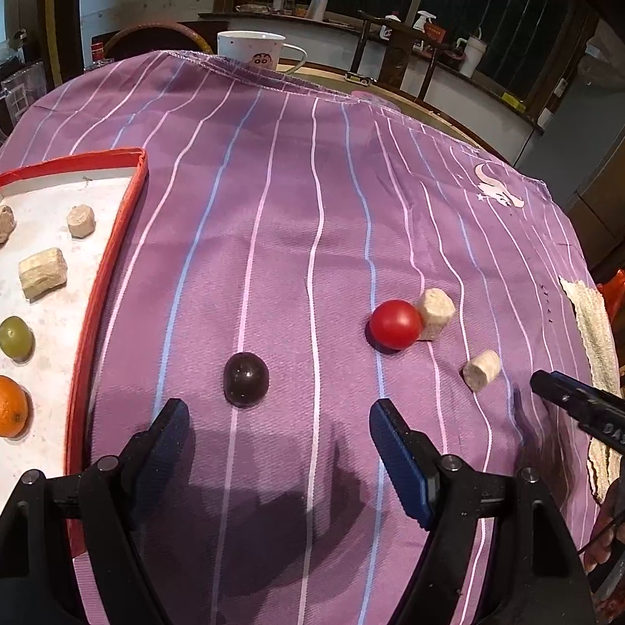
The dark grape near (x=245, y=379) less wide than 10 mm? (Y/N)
N
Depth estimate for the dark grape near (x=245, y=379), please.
Roughly 142 mm from the viewpoint.
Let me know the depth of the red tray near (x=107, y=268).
156 mm from the camera.
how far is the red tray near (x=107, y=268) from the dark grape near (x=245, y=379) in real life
It's about 108 mm.
